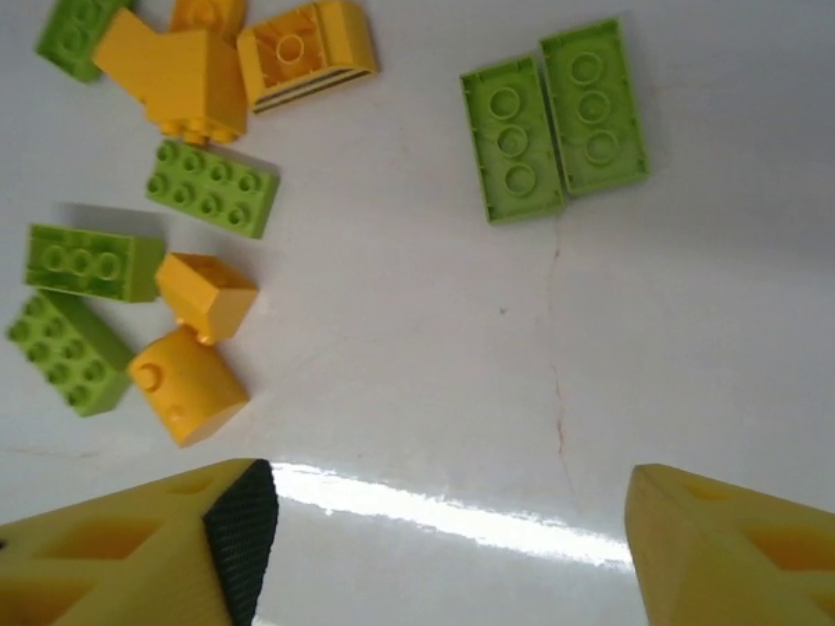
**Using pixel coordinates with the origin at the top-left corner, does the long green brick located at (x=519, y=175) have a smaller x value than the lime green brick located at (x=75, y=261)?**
No

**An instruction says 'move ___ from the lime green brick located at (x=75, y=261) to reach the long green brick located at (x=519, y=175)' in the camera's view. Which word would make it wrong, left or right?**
Left

